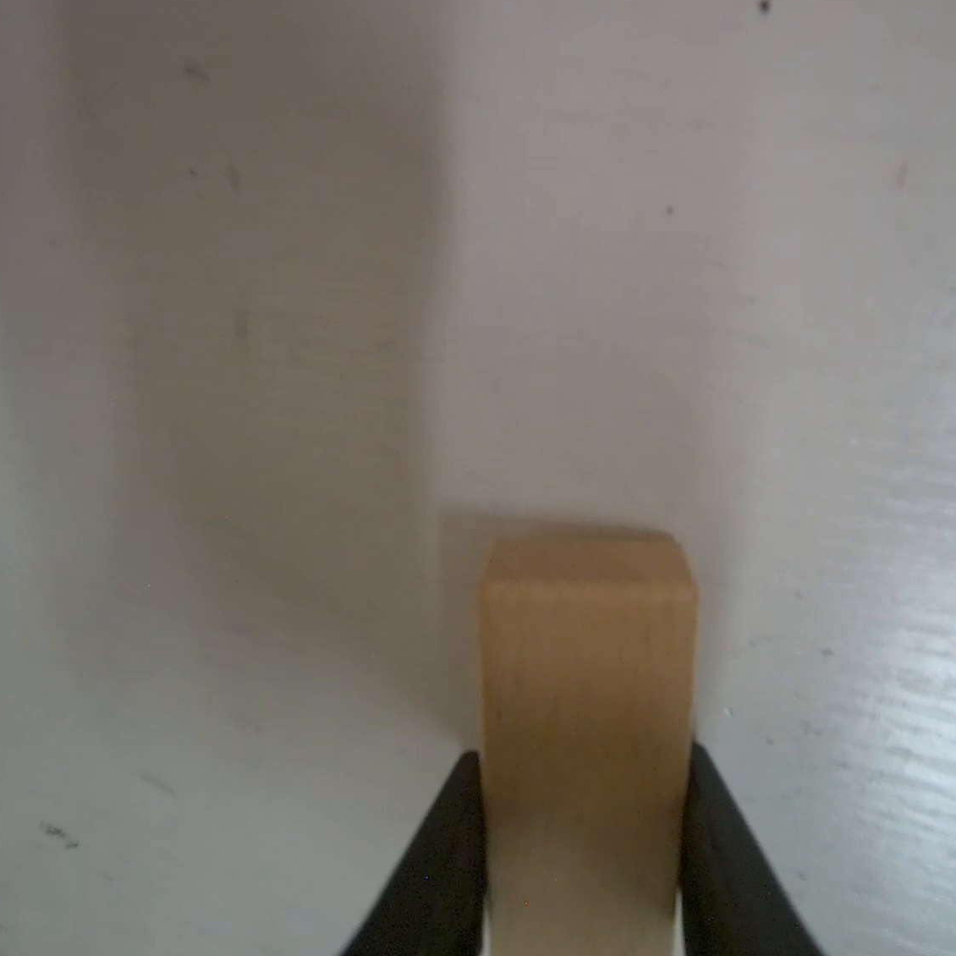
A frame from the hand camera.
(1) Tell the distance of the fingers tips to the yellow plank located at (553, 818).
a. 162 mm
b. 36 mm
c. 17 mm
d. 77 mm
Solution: c
